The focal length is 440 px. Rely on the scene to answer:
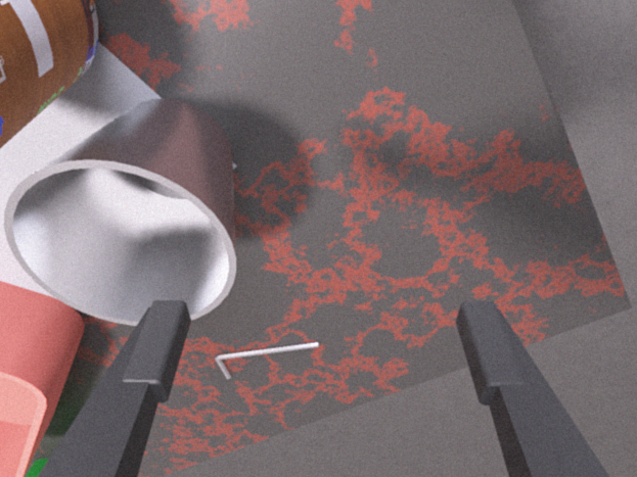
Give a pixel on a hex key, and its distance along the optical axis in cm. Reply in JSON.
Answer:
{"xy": [260, 351], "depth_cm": 33.4}

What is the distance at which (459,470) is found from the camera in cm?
225.1

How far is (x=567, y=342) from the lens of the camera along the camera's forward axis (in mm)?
1565

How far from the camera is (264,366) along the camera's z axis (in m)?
0.352

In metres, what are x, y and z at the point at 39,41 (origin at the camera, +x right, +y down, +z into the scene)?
(-0.091, -0.064, 0.142)

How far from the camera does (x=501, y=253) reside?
275 millimetres

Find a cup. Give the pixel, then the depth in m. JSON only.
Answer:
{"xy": [132, 219], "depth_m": 0.221}

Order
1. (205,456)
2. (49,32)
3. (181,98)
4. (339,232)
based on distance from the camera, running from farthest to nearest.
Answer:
(205,456) → (339,232) → (181,98) → (49,32)

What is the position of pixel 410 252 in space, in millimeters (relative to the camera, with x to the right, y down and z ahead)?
(57, 9, 274)

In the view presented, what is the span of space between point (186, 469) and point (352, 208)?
2.398m

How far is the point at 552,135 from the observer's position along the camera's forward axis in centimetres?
22.3

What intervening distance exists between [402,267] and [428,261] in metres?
0.017

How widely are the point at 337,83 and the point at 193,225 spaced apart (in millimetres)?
101

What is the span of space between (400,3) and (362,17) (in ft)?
0.054

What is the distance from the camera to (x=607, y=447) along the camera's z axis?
209.9cm

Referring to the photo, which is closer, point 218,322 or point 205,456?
point 218,322

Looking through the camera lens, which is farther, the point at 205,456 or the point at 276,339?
the point at 205,456

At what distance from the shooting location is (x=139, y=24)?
187 mm

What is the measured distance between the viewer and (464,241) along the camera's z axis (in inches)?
10.56
